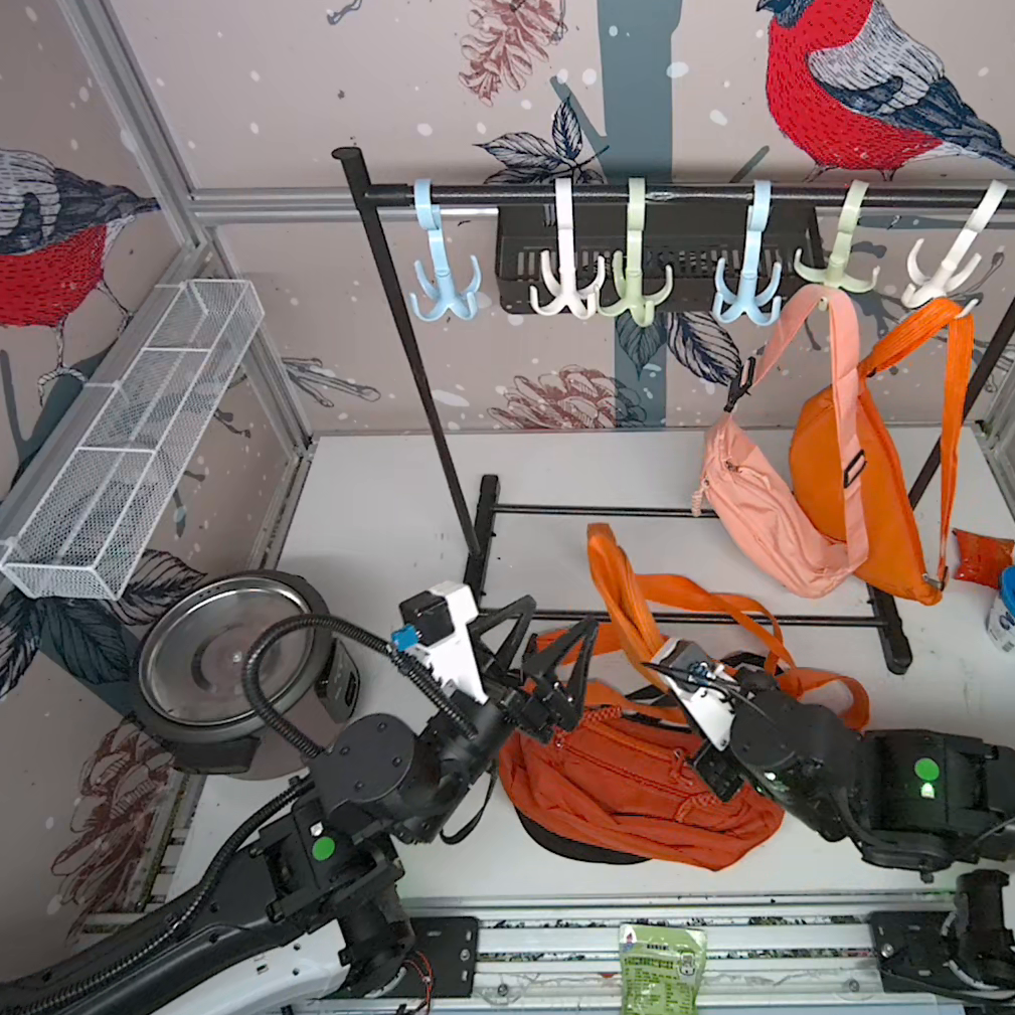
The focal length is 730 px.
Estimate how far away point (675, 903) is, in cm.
79.8
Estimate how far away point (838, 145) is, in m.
0.93
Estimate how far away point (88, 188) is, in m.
0.80
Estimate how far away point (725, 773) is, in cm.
61.5
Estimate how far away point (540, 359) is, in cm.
118.1
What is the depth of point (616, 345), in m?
1.16
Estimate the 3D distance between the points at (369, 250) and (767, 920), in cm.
78.6
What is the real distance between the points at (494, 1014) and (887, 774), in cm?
48.5
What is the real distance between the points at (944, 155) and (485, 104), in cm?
57.9
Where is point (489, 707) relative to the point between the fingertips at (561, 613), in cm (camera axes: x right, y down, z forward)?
-5.2, 6.2, -6.7
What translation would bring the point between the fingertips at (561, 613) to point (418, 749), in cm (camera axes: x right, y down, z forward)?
-8.6, 6.8, -14.5
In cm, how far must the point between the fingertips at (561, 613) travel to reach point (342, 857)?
24.2
